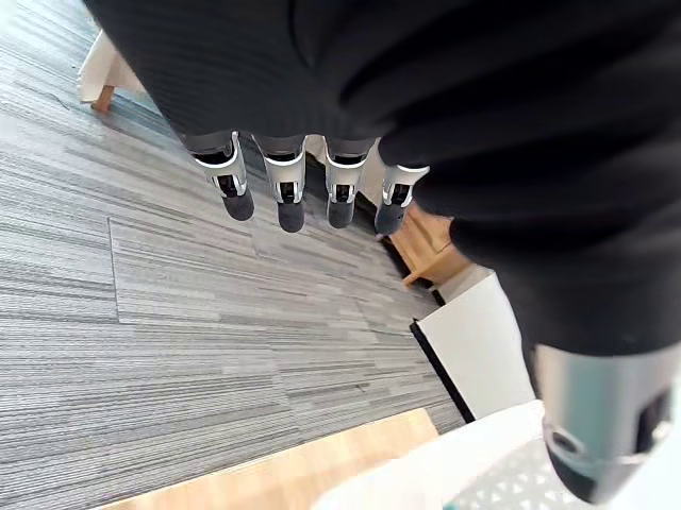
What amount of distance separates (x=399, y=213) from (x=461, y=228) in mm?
110

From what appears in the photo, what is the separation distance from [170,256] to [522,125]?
0.88 metres

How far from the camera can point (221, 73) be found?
0.06 m

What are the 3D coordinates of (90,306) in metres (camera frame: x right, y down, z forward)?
(-0.487, 0.078, 0.612)

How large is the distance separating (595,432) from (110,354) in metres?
0.72

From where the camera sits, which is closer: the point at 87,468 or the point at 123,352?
the point at 87,468

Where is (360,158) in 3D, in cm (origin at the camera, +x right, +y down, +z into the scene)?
(0.5, -5.2, 15.6)

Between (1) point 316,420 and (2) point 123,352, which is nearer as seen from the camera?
(2) point 123,352

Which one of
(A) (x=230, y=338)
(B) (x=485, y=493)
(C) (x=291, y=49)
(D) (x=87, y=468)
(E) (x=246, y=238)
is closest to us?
(C) (x=291, y=49)

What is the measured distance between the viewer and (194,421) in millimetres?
611

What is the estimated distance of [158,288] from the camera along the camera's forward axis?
0.72 metres

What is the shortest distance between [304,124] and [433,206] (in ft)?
0.12

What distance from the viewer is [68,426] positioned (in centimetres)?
49.2

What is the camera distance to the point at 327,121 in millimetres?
71

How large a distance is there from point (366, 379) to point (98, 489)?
684mm

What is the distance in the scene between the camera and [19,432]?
0.45 m

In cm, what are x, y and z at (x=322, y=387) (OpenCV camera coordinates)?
(-7.1, 33.1, 87.5)

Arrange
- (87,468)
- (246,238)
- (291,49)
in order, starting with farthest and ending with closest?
1. (246,238)
2. (87,468)
3. (291,49)

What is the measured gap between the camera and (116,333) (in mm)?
613

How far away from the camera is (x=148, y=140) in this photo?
983mm

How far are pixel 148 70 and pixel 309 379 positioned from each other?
34.16 inches

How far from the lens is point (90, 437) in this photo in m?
0.50
